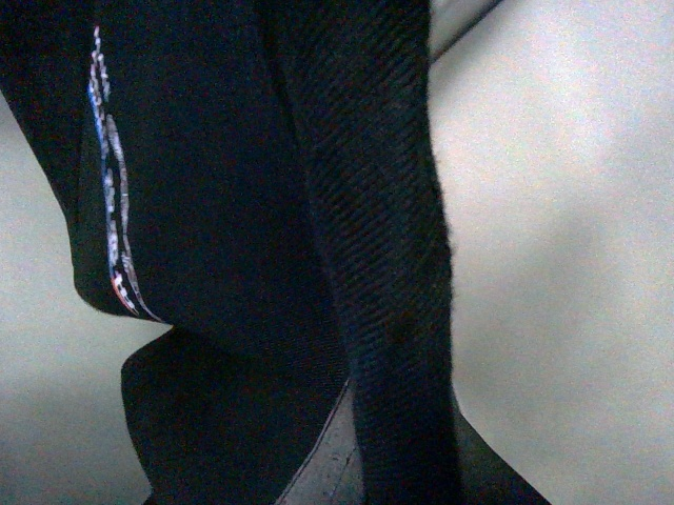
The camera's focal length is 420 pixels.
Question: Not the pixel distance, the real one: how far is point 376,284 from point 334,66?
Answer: approx. 1.3 inches

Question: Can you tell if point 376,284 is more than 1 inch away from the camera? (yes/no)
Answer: yes

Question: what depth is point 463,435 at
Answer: approx. 2.6 inches

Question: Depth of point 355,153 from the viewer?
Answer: approx. 2.4 inches

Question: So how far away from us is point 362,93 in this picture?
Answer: approx. 2.4 inches

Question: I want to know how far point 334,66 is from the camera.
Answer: approx. 2.4 inches

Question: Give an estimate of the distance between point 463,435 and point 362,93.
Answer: approx. 2.2 inches

